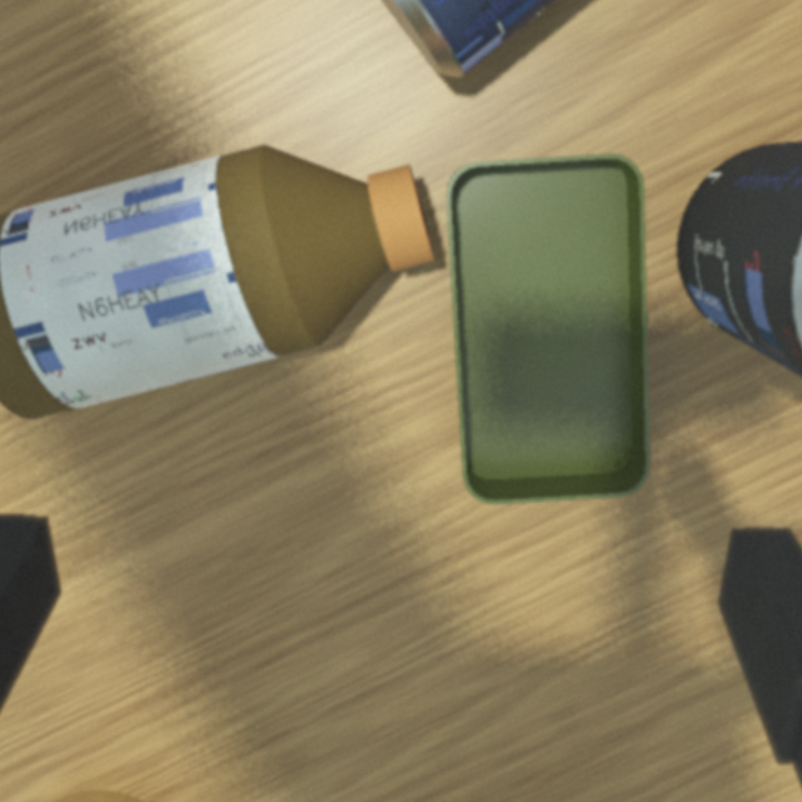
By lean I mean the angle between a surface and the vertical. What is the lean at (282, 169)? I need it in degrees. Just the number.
27

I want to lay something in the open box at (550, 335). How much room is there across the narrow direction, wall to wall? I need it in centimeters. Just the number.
6

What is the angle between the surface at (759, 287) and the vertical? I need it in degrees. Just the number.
0

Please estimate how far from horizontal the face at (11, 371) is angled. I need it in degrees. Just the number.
24

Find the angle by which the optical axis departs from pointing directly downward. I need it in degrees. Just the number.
13

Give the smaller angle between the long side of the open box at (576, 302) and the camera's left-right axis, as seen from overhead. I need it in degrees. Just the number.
86

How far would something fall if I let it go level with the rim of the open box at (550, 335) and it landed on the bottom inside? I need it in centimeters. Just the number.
2

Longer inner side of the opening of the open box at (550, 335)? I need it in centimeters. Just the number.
11

